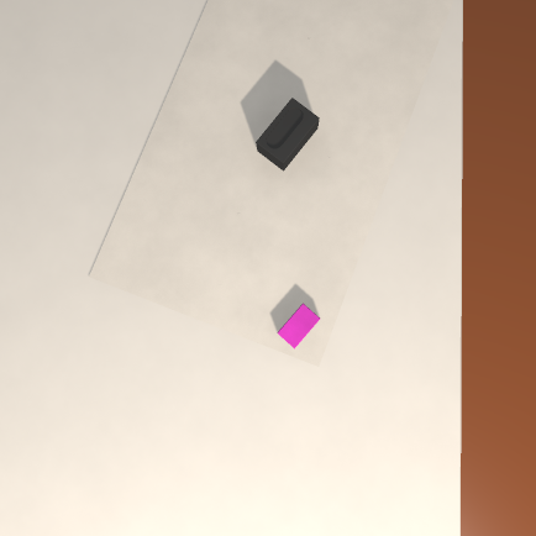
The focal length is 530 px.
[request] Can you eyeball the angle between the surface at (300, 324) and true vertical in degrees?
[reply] 90
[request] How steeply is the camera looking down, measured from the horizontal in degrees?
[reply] 85
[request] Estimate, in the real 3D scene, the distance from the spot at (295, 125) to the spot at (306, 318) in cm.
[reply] 22
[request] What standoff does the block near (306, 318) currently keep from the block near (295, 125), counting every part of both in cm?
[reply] 16
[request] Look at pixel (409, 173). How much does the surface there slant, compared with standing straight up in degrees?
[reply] 90
